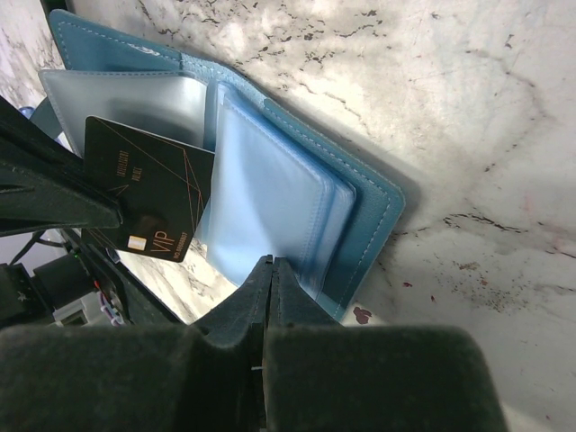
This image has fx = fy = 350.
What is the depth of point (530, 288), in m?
0.09
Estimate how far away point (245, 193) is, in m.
0.14
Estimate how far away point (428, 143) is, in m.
0.09
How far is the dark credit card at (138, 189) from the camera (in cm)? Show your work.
Actual size ≈ 5.1 cm
Edge pixels: (89, 179), (205, 204)
Size in the image = √((205 − 89)² + (204 − 179)²) = 119 px
Depth = focal length × actual size ÷ size in the image = 350 × 5.1 ÷ 119 = 15.0 cm
